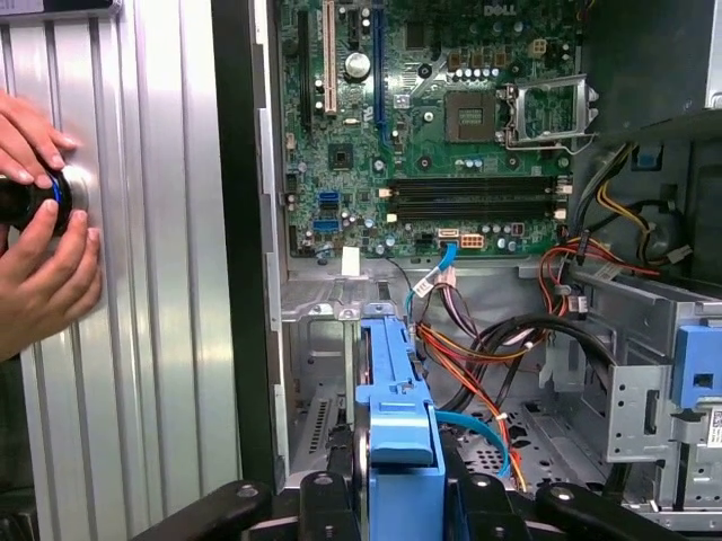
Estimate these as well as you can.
Question: Please compare pixel column 88, row 73 and pixel column 342, row 457 and say which is nearer to the camera.
Answer: pixel column 342, row 457

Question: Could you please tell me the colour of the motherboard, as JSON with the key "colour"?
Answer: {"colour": "green"}

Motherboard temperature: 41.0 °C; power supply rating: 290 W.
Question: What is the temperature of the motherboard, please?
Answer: The motherboard temperature is 41.0 °C.

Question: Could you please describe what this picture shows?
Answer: An open desktop computer case with a green motherboard and coloured cables is seen from above, with a gripper holding a blue part in front and a person's hands holding a dark round object at the left.

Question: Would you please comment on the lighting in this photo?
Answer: Bright and fairly even.

